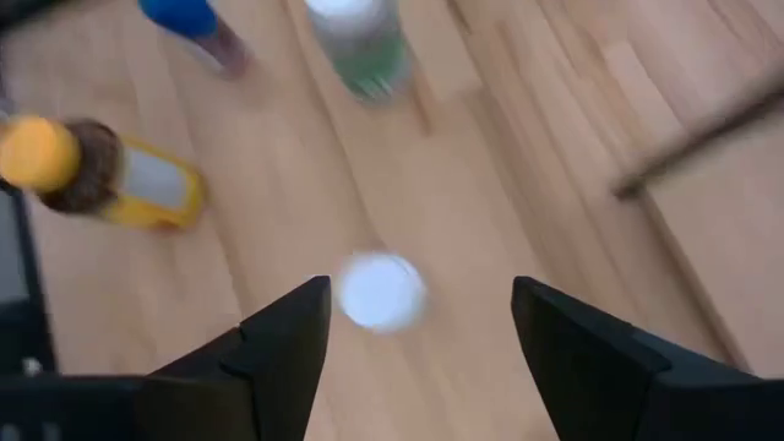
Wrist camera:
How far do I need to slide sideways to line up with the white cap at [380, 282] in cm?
left 1.6 centimeters

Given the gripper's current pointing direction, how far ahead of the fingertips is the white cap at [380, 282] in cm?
11.4 centimeters

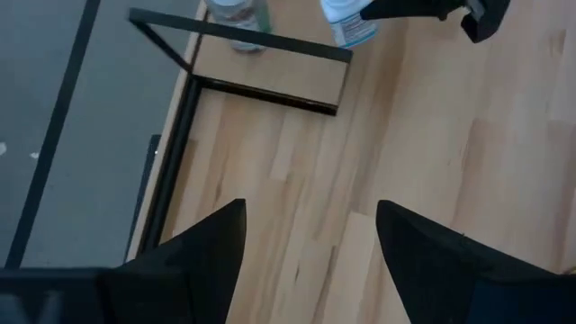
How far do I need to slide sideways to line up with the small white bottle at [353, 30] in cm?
right 5.5 centimeters

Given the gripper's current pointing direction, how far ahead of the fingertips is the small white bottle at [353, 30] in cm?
23.5 centimeters

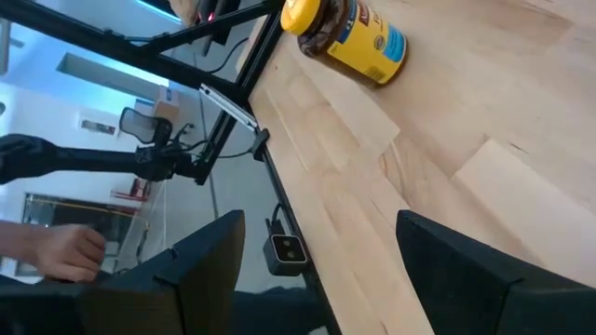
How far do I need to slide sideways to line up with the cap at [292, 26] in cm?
left 1.4 centimeters

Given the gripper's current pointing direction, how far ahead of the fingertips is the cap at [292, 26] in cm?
22.3 centimeters

